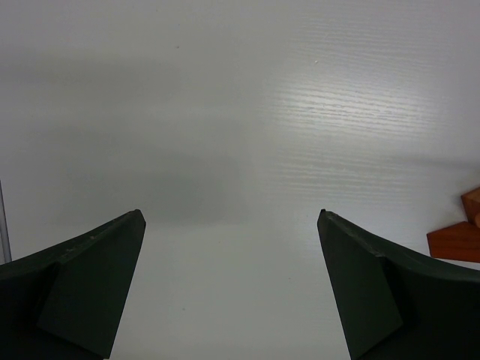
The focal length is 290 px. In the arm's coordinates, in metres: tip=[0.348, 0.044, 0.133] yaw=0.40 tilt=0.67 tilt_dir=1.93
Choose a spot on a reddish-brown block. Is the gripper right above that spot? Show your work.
Reddish-brown block: pixel (457, 241)
Going straight down, the gripper lands at: (230, 173)
Error right in the picture ~ 0.218 m
Error up in the picture ~ -0.067 m
Picture right, in the arm's axes = (cos(yaw), sin(yaw)) = (cos(0.40), sin(0.40)) = (0.921, 0.389)
Picture up, in the arm's axes = (-sin(yaw), cos(yaw)) = (-0.389, 0.921)
Move = error right * picture right + error up * picture up = 0.218 * (0.921, 0.389) + (-0.067) * (-0.389, 0.921) = (0.227, 0.023) m
Target = tip + move = (0.348, 0.044) + (0.227, 0.023) = (0.575, 0.067) m
Length of the move = sqrt(0.227**2 + 0.023**2) = 0.228 m
Lined up (within 0.02 m)? 0.228 >= 0.02, so no
